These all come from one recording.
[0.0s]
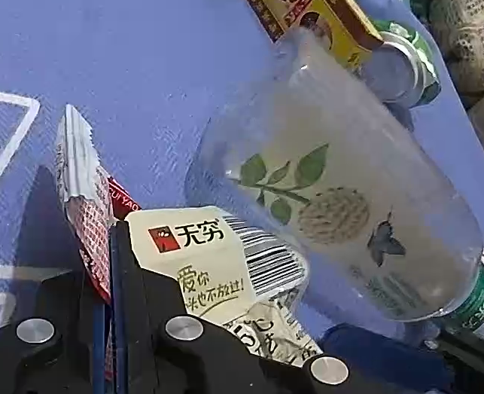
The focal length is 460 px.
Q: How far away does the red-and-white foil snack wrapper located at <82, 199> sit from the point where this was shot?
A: 0.105 m.
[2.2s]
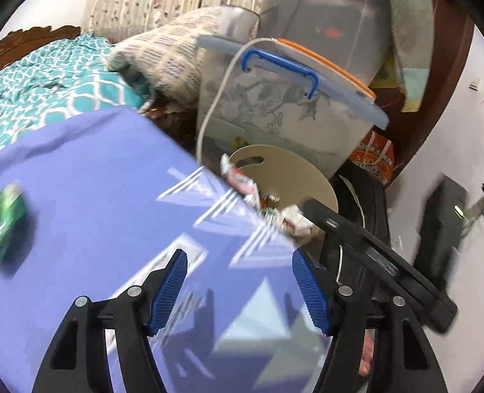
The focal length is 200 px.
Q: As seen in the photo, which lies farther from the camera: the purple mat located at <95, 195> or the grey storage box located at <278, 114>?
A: The grey storage box.
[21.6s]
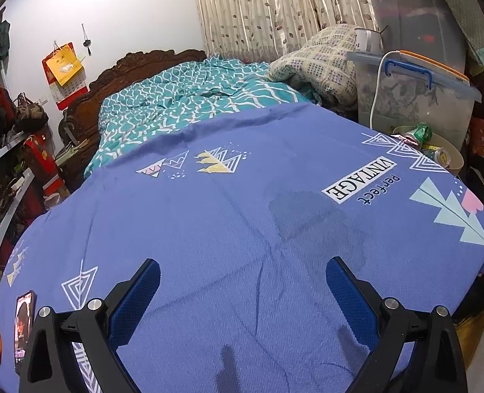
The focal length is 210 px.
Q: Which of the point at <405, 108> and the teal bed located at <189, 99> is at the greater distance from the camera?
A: The teal bed located at <189, 99>.
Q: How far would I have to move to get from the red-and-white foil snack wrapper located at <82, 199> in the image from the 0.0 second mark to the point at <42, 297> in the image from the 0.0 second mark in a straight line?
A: 0.026 m.
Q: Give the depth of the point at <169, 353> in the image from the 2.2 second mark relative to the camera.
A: 0.119 m.
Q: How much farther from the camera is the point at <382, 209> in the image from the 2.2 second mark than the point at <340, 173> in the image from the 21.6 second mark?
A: 0.421 m.
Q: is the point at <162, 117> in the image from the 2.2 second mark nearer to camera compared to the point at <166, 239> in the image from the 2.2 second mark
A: No.
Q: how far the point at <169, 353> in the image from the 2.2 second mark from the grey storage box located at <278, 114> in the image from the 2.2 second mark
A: 0.436 m.
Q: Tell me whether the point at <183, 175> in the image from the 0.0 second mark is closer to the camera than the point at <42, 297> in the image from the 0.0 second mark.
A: No.
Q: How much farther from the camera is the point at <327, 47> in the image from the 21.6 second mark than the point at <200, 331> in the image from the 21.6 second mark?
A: 0.467 m.
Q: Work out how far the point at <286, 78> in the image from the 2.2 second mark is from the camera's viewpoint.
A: 0.335 m.
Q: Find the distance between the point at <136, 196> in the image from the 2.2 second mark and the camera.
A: 0.225 m.
